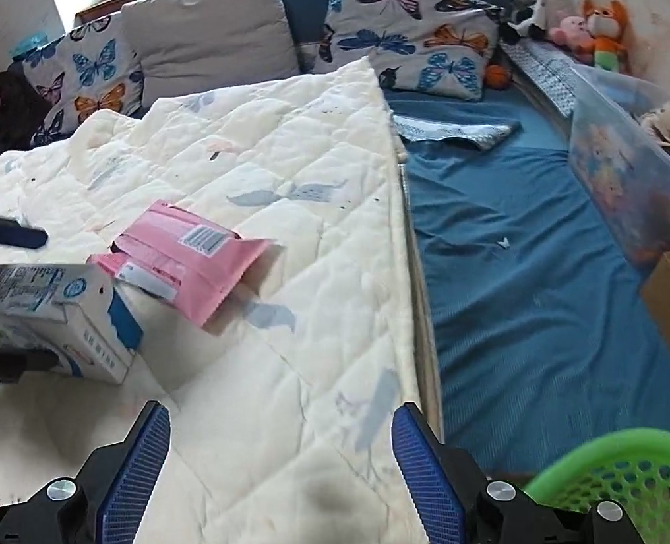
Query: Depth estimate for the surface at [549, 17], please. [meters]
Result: around 0.986 meters
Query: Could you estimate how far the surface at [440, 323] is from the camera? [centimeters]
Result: around 60.2 centimeters
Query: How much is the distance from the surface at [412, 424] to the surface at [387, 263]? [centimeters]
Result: around 16.5 centimeters
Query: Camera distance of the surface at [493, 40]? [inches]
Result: around 46.2 inches
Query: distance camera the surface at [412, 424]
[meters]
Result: around 0.104 meters
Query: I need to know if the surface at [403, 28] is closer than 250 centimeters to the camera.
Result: yes
